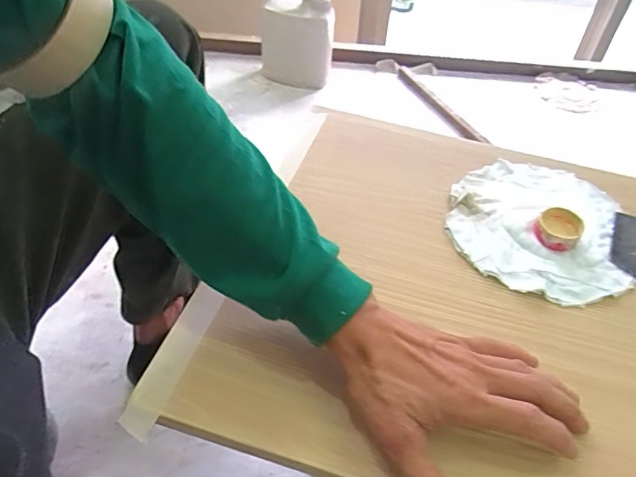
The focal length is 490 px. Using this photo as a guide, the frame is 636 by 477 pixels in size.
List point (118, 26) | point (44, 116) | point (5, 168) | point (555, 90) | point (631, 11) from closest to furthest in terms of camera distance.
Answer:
1. point (118, 26)
2. point (44, 116)
3. point (5, 168)
4. point (555, 90)
5. point (631, 11)

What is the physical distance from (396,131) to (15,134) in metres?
0.386

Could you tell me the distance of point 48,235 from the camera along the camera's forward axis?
0.485m

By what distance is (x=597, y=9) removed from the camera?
2.099 meters

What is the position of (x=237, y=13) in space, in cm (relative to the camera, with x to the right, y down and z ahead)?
(-21.9, -61.6, 135.8)

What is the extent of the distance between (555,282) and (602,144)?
1126 millimetres

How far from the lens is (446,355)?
0.325m

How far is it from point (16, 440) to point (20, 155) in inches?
9.78

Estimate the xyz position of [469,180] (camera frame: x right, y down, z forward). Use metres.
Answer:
(0.158, -0.060, 0.505)

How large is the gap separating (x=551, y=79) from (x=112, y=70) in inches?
58.24

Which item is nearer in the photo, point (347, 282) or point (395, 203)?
point (347, 282)

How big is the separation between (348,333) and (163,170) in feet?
0.510

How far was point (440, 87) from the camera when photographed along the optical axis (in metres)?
1.468

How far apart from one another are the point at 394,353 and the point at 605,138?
130.0 centimetres

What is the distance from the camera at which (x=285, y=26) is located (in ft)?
4.194

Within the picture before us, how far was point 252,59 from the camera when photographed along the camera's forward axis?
1.419m

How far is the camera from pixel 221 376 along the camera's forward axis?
360 millimetres

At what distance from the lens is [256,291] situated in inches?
12.92

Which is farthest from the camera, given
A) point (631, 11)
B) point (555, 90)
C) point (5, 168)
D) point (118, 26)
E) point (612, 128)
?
point (631, 11)

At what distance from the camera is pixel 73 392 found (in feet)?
2.388

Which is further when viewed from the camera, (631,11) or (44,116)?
(631,11)

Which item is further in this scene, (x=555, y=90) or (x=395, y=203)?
(x=555, y=90)

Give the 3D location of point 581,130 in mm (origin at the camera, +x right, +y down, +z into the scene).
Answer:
(742, -304, 1346)
